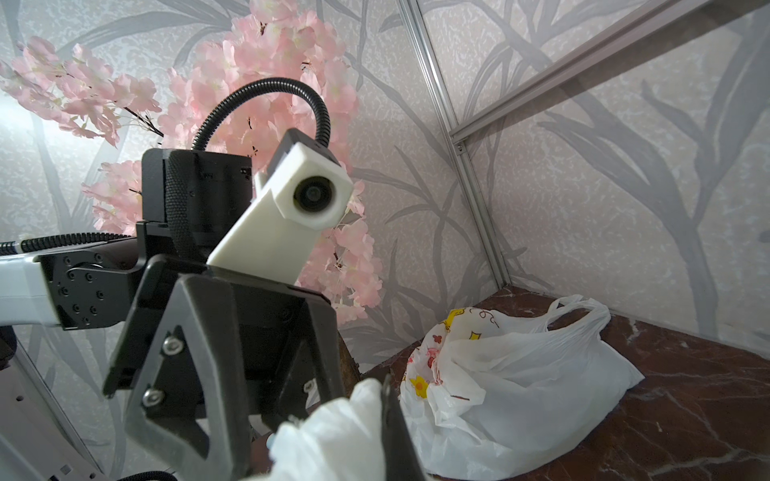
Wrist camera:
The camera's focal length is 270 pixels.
Prompt: Work out how far left or right the printed white bag @ (509,388) is from the claw.
Response: 0.186 m to the right

Prompt: How far off is the printed white bag @ (509,388) from whoever took this picture?
Response: approximately 0.382 m

